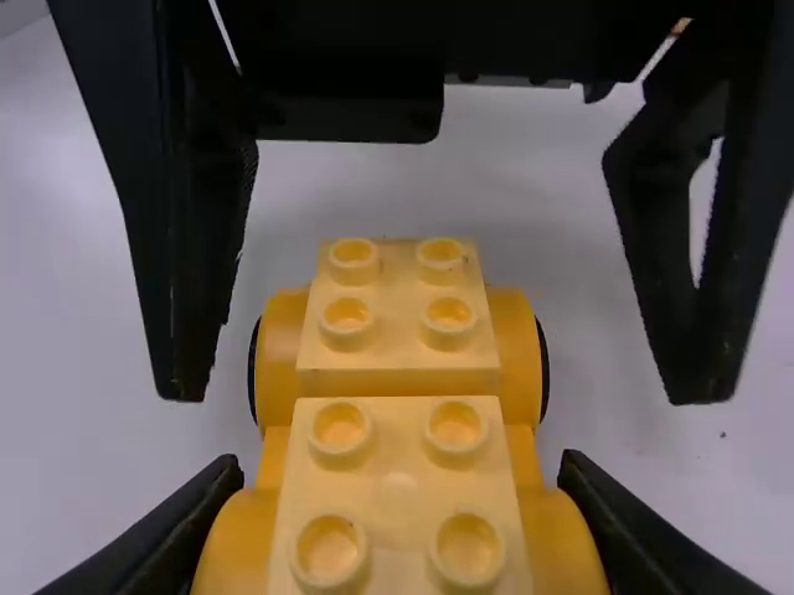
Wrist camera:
Please report the distance between the fingertips and the yellow block at column 398, row 502. Use centimeters. Tell me briefly.
Answer:
The yellow block at column 398, row 502 is located 3.1 centimetres from the end effector's fingertips.
